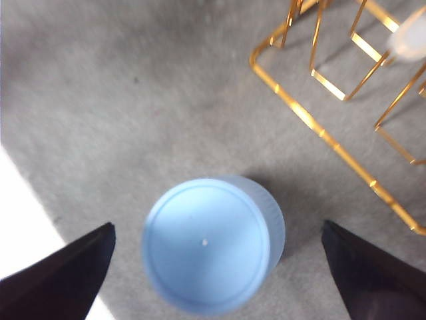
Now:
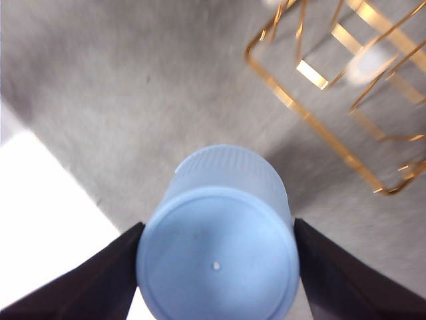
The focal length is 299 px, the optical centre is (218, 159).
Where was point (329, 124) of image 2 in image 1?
[348, 143]
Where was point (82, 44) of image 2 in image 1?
[67, 39]
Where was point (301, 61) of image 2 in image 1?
[314, 72]
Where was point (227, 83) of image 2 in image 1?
[227, 90]
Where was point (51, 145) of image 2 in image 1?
[11, 148]
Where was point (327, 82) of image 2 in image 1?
[344, 95]
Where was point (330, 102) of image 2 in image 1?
[348, 117]
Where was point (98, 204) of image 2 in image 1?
[55, 223]
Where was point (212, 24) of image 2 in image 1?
[214, 26]
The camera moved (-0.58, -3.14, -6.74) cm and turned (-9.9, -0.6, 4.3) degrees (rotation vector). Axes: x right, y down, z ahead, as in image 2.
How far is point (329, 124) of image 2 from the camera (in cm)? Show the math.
In image 1: (348, 143)
Lens distortion: small
With the camera's turn undone = (348, 143) rotated by (9.9, 0.6, -4.3) degrees = (352, 80)
Disparity in y = 80 - 124 = -44 px
Pixels from centre = 80 - 159 = -79 px
Depth = (focal length × move down - pixels from centre × move ahead) / disparity = (299 × (-3.14) - (-79) × (-6.74)) / (-44) = (-938.86 - 532.46) / (-44) = -1471.32 / (-44) = 33.4 cm
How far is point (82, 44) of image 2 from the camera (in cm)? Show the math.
In image 1: (67, 39)
Lens distortion: small
With the camera's turn undone = (67, 39) rotated by (9.9, 0.6, -4.3) degrees = (47, -12)
Disparity in y = -12 - 44 = -56 px
Pixels from centre = -12 - 159 = -171 px
Depth = (focal length × move down - pixels from centre × move ahead) / disparity = (299 × (-3.14) - (-171) × (-6.74)) / (-56) = (-938.86 - 1152.54) / (-56) = -2091.4 / (-56) = 37.3 cm
